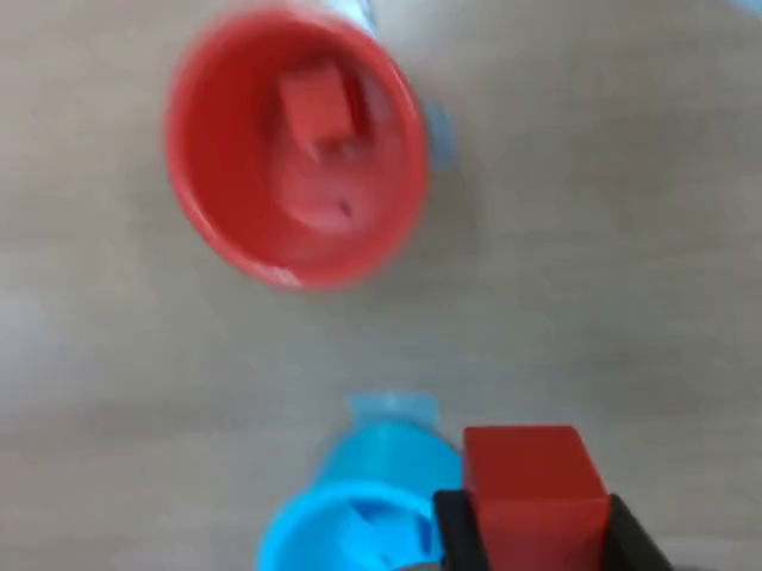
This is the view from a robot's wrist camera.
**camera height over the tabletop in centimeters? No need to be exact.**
The camera is at 33 cm.

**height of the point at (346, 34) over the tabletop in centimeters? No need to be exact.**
Its height is 8 cm.

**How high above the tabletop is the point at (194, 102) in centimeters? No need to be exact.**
It's 7 cm up.

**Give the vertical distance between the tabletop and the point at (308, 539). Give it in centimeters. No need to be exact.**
It's 4 cm up.

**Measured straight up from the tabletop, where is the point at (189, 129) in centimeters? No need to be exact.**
It's 7 cm up.

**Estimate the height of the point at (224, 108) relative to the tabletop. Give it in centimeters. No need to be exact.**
Its height is 5 cm.

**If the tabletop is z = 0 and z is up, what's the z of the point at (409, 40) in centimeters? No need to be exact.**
It's 0 cm up.

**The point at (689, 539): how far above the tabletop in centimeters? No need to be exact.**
Its height is 0 cm.

